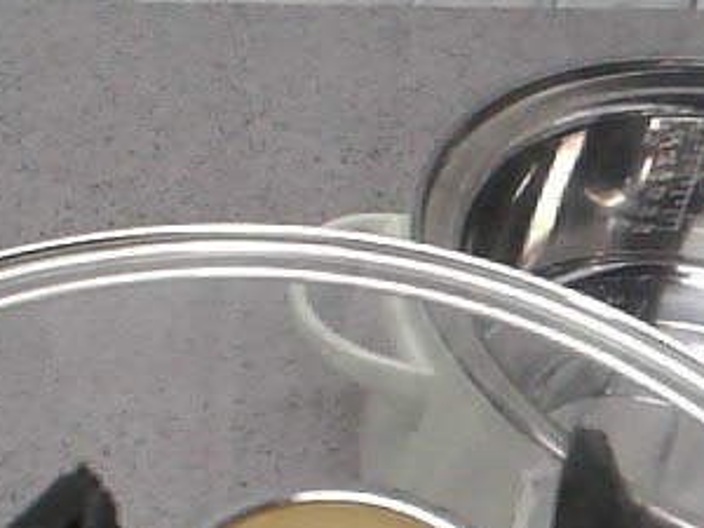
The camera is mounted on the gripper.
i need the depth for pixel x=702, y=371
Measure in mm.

190mm

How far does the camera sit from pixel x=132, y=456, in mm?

445mm

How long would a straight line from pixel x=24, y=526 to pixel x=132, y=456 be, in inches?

13.8in

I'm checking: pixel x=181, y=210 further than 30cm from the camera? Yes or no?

Yes

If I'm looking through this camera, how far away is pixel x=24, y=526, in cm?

10.2cm

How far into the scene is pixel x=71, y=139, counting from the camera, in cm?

60.1cm

